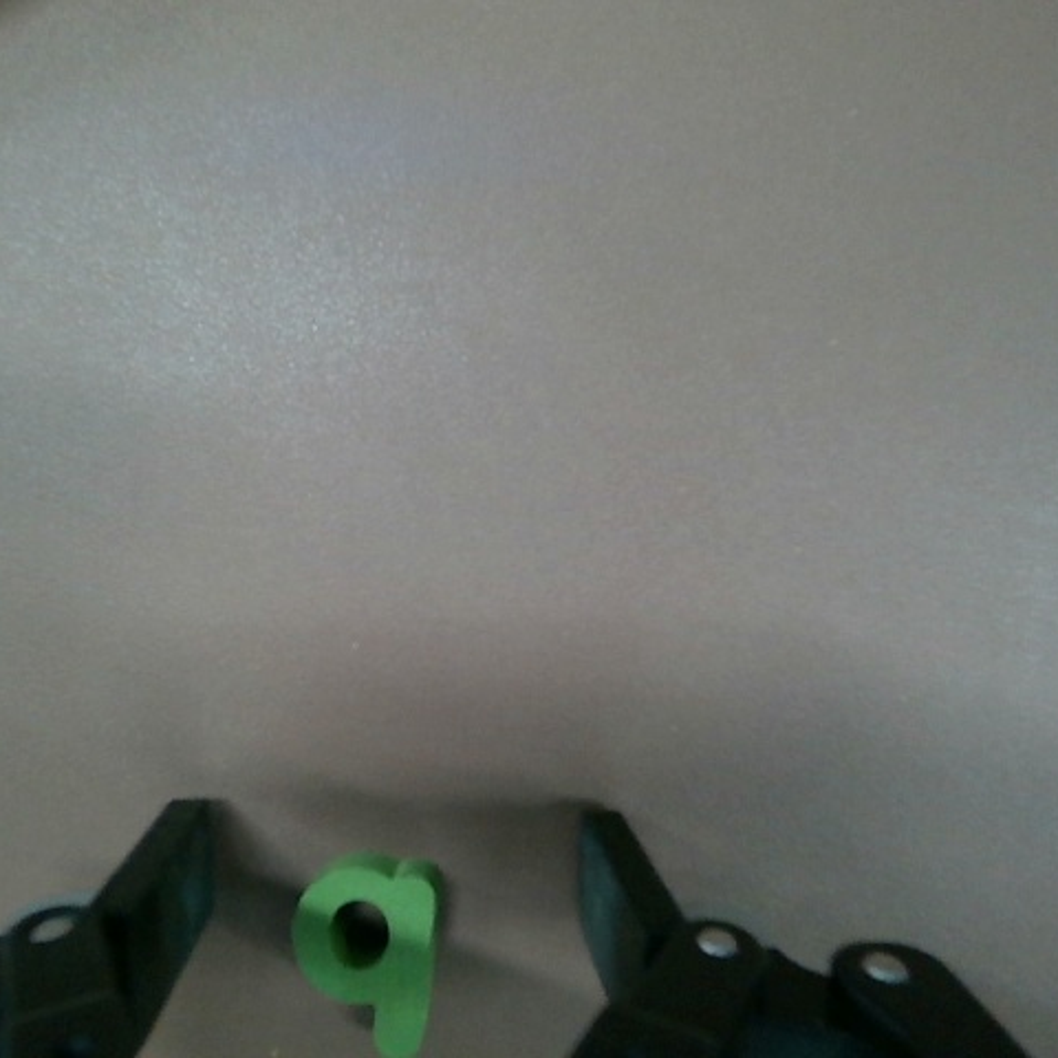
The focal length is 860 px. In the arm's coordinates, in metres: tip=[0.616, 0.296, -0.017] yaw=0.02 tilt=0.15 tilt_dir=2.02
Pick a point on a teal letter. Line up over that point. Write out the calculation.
Teal letter: pixel (366, 920)
Where the gripper would land: (401, 842)
Gap right in the picture ≈ -0.005 m
Gap up in the picture ≈ -0.010 m
Picture right, in the arm's axes = (cos(yaw), sin(yaw)) = (cos(0.02), sin(0.02)) = (1.000, 0.020)
Picture up, in the arm's axes = (-sin(yaw), cos(yaw)) = (-0.020, 1.000)
Move = gap right × picture right + gap up × picture up = -0.005 × (1.000, 0.020) + (-0.010) × (-0.020, 1.000) = (-0.005, -0.010) m
Target = tip + move = (0.616, 0.296) + (-0.005, -0.010) = (0.611, 0.286) m
Length of the move = √((-0.005)² + (-0.010)²) = 0.011 m
Lined up to begin with (within 0.02 m)? 0.011 < 0.02, so yes
